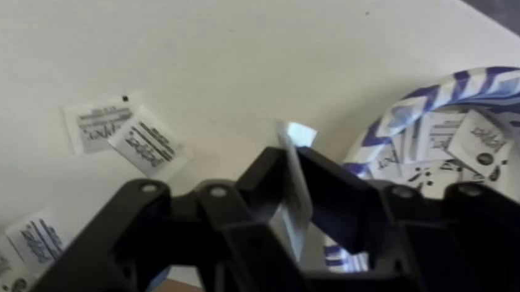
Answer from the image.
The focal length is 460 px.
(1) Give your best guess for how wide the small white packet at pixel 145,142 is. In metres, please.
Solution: Best guess: 0.026 metres.
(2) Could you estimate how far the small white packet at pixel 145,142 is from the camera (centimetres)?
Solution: Looks like 23.3 centimetres.
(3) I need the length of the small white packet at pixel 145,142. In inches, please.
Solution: It measures roughly 1.5 inches.
